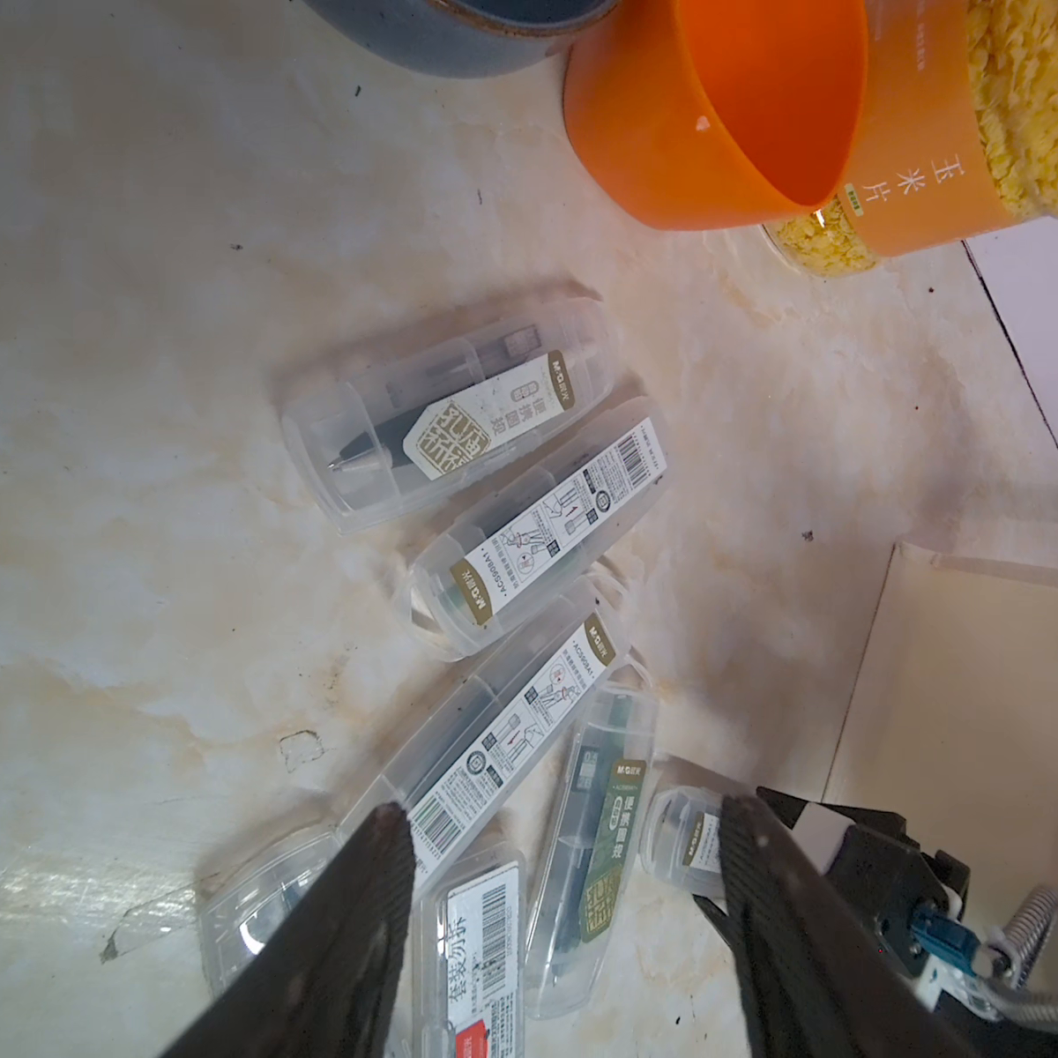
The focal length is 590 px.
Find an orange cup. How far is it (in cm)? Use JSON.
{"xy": [703, 126], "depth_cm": 19.3}
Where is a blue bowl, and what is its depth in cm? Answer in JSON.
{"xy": [450, 38], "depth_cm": 15.7}
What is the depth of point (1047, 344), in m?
0.596
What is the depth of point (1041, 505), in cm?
64.4
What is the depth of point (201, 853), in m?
0.180
